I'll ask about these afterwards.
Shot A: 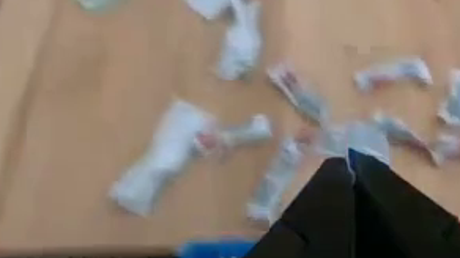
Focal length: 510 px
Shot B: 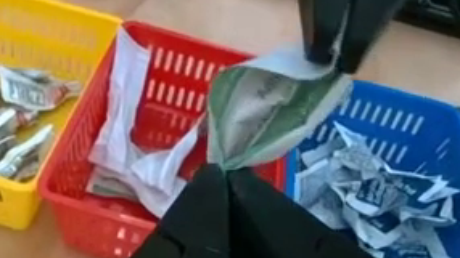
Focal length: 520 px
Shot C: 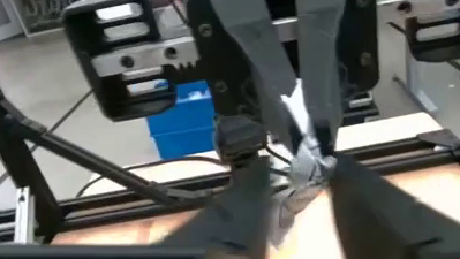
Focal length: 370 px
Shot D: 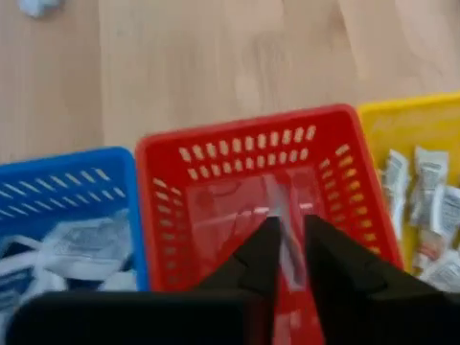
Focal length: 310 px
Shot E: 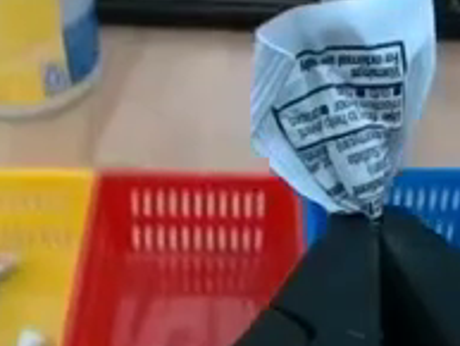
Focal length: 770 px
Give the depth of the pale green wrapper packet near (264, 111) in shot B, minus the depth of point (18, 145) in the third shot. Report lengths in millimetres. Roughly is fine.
-522 millimetres.
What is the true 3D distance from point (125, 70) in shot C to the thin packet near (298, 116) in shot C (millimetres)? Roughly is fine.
99 millimetres.
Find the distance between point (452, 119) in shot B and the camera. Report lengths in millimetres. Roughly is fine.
346 millimetres.
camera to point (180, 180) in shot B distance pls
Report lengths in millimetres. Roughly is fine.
308 millimetres.
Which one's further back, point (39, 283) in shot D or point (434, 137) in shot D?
Point (434, 137) in shot D.
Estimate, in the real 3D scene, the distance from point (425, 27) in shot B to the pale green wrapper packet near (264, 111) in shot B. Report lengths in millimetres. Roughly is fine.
486 millimetres.
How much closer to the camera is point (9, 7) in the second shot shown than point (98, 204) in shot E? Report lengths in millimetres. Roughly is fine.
93 millimetres.
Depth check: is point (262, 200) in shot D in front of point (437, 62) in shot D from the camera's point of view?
Yes.
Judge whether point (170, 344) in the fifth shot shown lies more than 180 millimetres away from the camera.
Yes.
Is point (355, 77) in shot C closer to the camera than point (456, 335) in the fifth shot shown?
No.
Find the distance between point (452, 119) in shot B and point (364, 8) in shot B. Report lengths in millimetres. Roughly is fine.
278 millimetres.
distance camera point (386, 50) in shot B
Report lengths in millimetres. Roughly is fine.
498 millimetres.
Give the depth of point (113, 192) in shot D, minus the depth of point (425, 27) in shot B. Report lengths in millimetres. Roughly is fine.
-357 millimetres.
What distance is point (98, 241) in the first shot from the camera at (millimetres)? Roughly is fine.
346 millimetres.
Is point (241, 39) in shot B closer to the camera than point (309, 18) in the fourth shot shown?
No.
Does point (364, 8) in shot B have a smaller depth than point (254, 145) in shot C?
Yes.
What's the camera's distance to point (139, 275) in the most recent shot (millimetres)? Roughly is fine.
453 millimetres.
